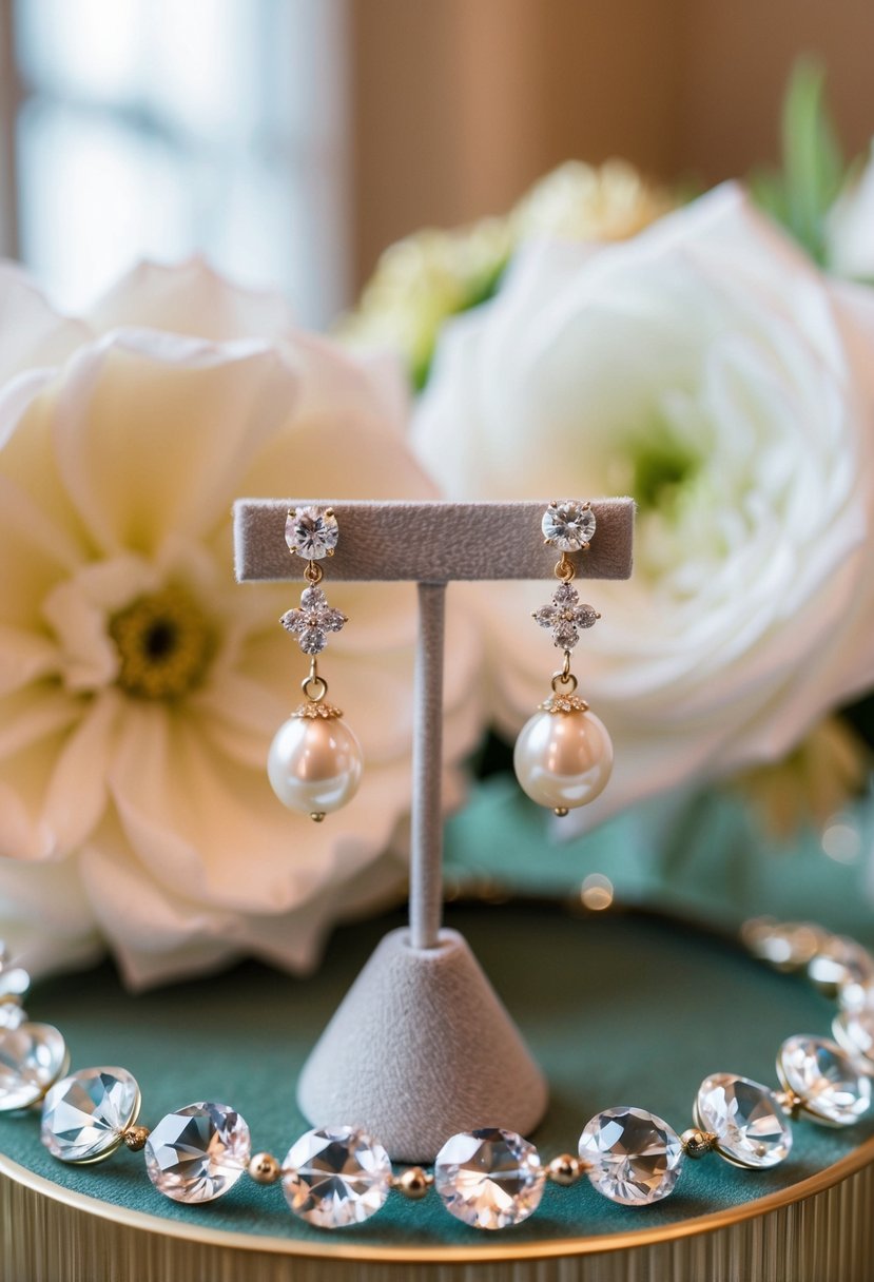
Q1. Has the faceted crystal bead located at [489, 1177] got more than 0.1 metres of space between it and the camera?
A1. Yep

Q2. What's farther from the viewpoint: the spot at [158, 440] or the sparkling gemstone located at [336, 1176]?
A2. spot at [158, 440]

